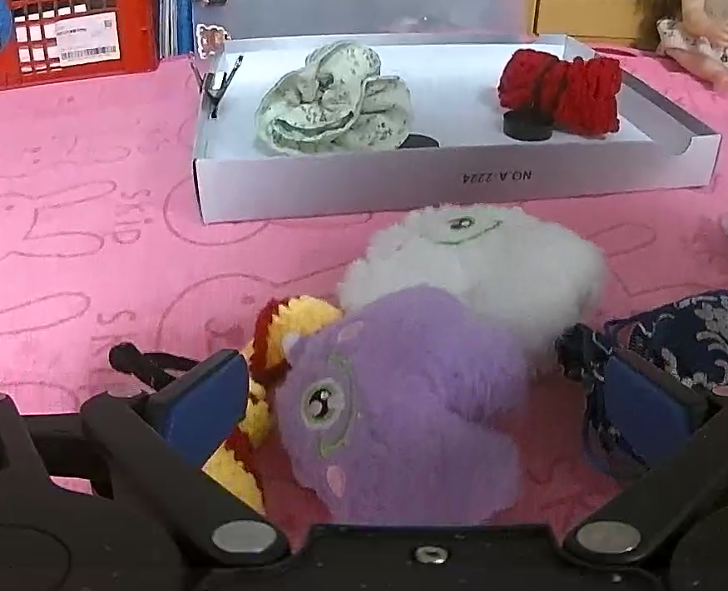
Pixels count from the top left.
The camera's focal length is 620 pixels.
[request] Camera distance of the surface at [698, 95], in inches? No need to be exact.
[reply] Looks like 19 in.
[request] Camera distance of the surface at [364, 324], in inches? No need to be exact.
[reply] Looks like 7 in.
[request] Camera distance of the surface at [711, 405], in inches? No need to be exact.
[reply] Looks like 4 in.
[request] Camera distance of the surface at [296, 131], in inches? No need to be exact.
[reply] Looks like 13 in.
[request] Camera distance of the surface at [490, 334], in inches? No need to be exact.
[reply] Looks like 7 in.
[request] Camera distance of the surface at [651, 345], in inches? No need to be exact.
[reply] Looks like 7 in.
